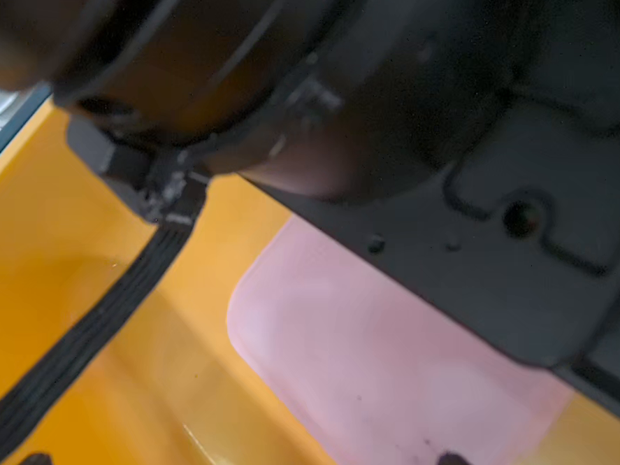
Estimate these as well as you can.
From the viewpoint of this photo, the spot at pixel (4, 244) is 14.8 cm away.
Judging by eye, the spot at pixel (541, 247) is 6.8 cm from the camera.
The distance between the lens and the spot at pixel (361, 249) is 8.0 cm.
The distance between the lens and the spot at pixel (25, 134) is 13.9 cm.
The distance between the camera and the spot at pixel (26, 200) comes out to 14.9 cm.
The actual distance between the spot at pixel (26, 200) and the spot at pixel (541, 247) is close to 15.2 cm.
